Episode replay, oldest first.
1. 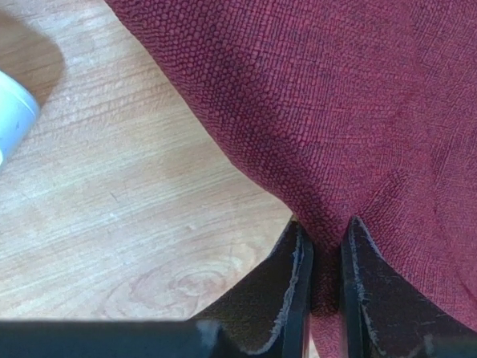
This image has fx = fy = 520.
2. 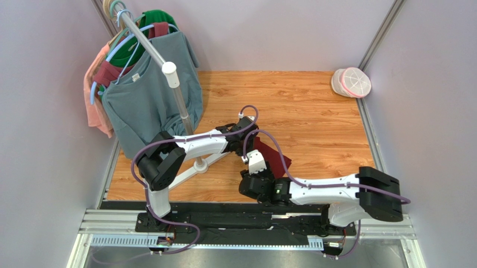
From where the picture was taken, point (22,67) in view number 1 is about 14.3 cm away.
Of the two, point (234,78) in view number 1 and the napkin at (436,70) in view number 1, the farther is the napkin at (436,70) in view number 1.
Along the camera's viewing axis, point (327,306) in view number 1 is 12.2 cm out.
